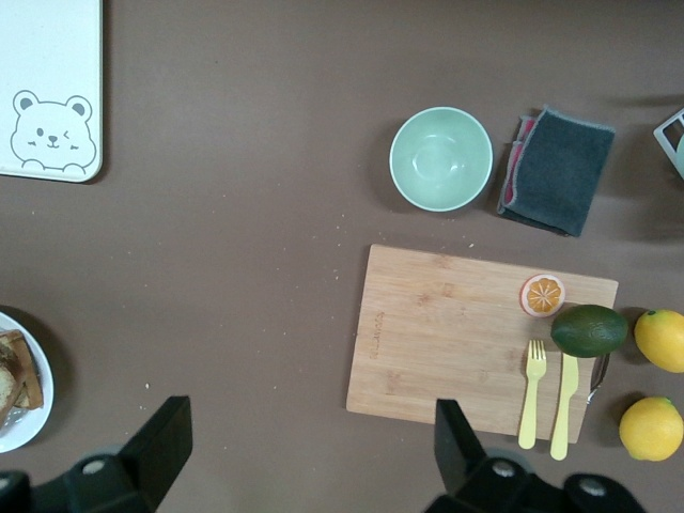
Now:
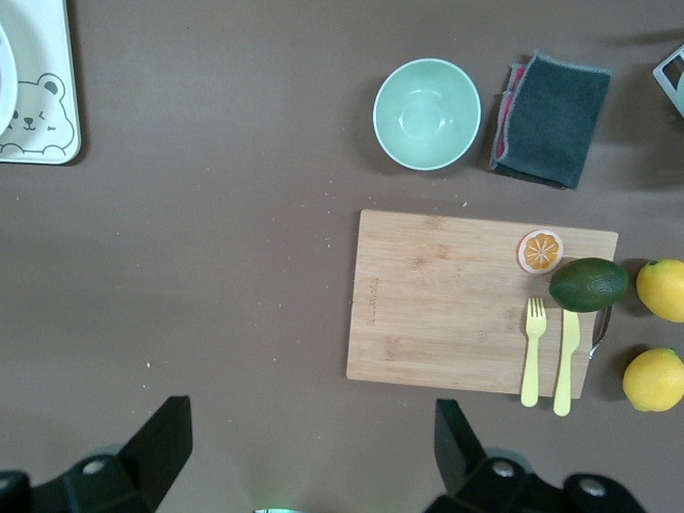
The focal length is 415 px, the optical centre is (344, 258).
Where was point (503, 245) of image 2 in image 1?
[507, 287]
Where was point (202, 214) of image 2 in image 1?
[215, 239]
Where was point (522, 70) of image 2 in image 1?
[531, 122]
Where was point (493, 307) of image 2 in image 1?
[494, 347]
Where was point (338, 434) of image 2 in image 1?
[333, 467]
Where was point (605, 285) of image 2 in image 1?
[605, 333]
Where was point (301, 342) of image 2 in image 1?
[303, 371]
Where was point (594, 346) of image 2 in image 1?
[592, 391]
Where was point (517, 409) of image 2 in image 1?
[514, 451]
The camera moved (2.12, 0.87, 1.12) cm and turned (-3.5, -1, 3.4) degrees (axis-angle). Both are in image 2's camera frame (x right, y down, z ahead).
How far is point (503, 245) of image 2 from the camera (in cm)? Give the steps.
Same point in image 1: (507, 287)
Lens distortion: small
With the camera's turn undone = (507, 287) rotated by (3.5, 1, -3.4) degrees = (516, 252)
Disparity in x = 516 - 503 = 13 px
Pixels from centre = 516 - 344 = 172 px
Depth = (focal length * move right - pixels from centre * move ahead) / disparity = (415 * 2.12 - 172 * 1.12) / 13 = (879.8 - 192.64) / 13 = 687.16 / 13 = 52.9 cm
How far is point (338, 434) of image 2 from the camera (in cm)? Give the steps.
Same point in image 1: (333, 467)
Lens distortion: small
With the camera's turn undone = (333, 467) rotated by (3.5, 1, -3.4) degrees = (352, 436)
Disparity in x = 352 - 338 = 14 px
Pixels from centre = 352 - 344 = 8 px
Depth = (focal length * move right - pixels from centre * move ahead) / disparity = (415 * 2.12 - 8 * 1.12) / 14 = (879.8 - 8.96) / 14 = 870.84 / 14 = 62.2 cm
